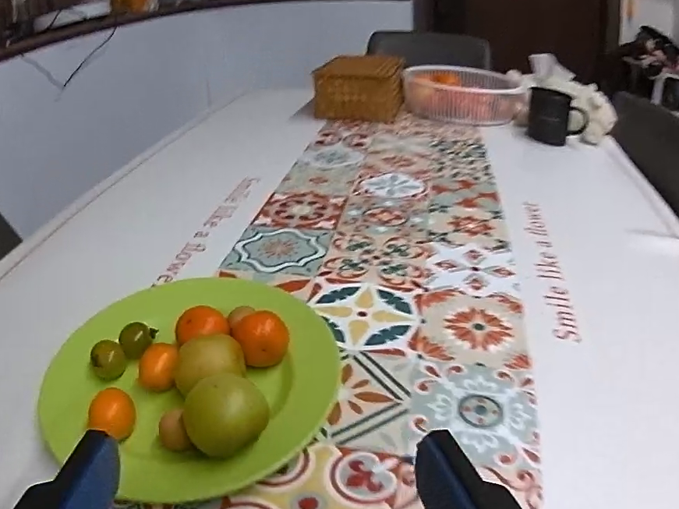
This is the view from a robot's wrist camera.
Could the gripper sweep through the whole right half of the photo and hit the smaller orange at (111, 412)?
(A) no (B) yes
A
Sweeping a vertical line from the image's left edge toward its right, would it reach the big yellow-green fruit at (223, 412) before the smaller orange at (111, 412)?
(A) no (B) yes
A
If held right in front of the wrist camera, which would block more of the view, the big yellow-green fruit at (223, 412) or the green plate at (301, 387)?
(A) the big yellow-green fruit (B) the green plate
B
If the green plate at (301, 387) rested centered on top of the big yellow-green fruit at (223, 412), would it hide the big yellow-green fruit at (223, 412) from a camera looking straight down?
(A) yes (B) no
A
